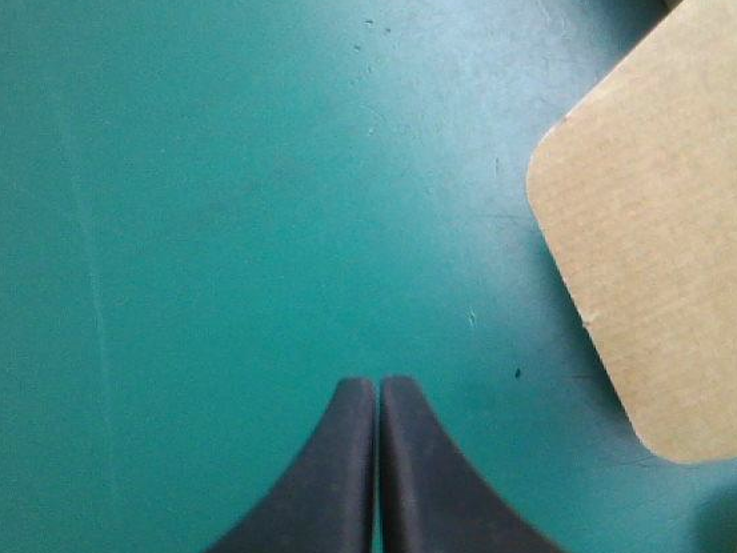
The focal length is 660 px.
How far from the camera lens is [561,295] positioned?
28.2 centimetres

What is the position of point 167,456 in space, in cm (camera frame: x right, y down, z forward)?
(-9.8, 8.8, 32.7)

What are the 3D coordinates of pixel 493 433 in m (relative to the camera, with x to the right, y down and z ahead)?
(0.054, 0.068, 0.286)

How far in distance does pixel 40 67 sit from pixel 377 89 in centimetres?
19.0

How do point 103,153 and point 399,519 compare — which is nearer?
point 399,519

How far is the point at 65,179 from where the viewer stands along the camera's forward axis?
350 mm

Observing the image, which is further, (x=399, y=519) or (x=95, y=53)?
(x=95, y=53)

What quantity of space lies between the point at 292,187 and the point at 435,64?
88 millimetres

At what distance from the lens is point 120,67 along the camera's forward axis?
344 mm

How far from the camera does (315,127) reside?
0.314 metres

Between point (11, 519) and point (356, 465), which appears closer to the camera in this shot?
point (356, 465)

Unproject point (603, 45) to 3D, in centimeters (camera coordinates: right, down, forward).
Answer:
(10.1, -9.9, 28.0)

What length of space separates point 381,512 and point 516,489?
189 millimetres

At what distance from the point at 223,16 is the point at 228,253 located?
0.393 ft

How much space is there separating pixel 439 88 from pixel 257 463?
0.194 metres

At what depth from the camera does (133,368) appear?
1.097 ft

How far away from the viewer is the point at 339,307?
30.7 centimetres

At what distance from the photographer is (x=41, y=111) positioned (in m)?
0.356

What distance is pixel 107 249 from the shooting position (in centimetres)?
34.2

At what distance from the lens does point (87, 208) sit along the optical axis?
1.136 feet

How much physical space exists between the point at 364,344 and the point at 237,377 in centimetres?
6.5
